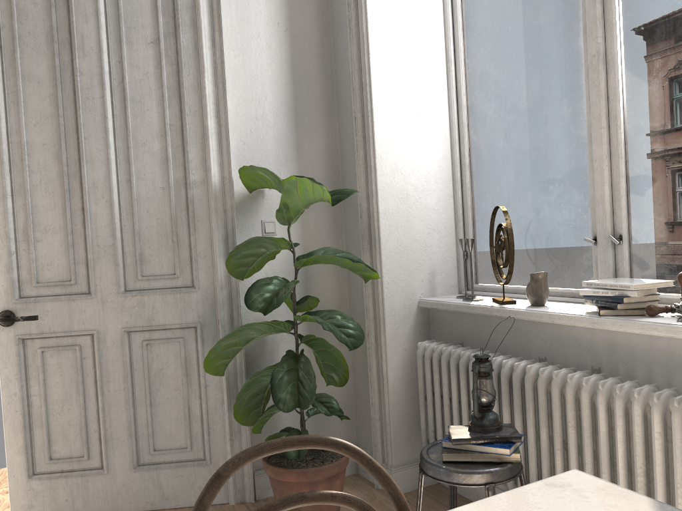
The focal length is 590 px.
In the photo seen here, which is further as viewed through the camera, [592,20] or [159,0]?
[159,0]

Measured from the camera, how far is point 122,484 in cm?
286

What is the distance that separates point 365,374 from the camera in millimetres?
3076

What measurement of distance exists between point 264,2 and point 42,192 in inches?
56.3

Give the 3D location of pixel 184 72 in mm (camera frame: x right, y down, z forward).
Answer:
(-751, -900, 2828)

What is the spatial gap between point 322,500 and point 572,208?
1887 mm

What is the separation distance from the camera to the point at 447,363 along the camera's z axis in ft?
8.62

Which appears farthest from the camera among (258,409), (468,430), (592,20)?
(258,409)

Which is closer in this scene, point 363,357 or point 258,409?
point 258,409

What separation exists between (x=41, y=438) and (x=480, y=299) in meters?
2.19

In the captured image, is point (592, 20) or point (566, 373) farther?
point (592, 20)

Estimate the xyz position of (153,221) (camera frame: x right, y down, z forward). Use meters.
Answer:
(-0.91, -0.19, 2.86)

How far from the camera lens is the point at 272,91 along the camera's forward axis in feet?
9.82

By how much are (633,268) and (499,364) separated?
0.62m

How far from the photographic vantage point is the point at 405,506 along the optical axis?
3.33ft

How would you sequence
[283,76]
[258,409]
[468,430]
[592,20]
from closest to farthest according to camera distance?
[468,430] < [592,20] < [258,409] < [283,76]

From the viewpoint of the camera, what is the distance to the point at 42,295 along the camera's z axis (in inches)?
111

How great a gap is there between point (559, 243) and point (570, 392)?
0.76 metres

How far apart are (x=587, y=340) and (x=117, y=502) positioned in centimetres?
228

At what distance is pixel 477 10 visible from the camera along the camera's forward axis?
2.88 m

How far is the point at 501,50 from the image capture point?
2762mm

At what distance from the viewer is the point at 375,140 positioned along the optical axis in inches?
112

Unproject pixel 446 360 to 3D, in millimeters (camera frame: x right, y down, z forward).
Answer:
(469, 446, 2624)
